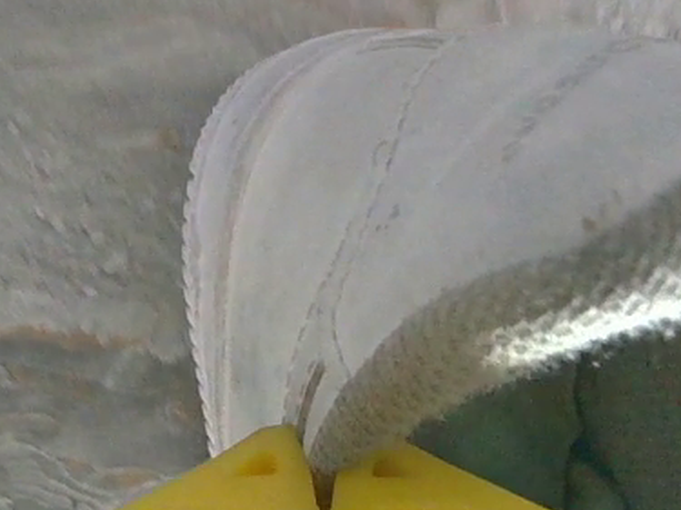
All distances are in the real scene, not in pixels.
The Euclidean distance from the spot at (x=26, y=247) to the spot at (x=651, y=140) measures 14.3 centimeters.
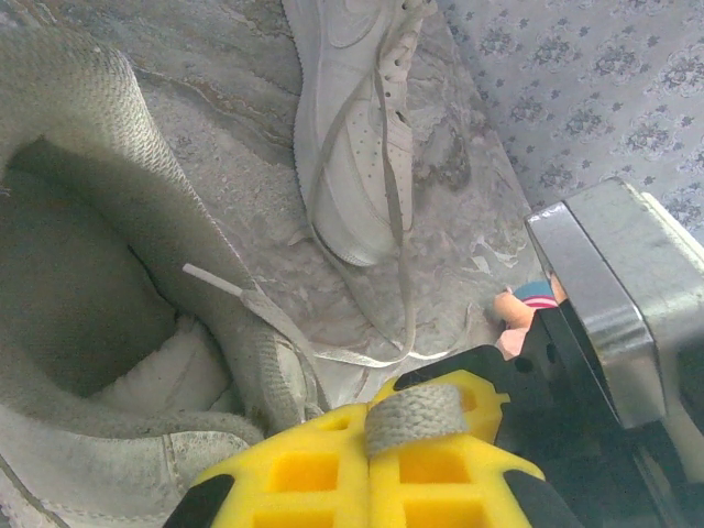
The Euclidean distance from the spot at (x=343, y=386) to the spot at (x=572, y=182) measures 56.6 centimeters.
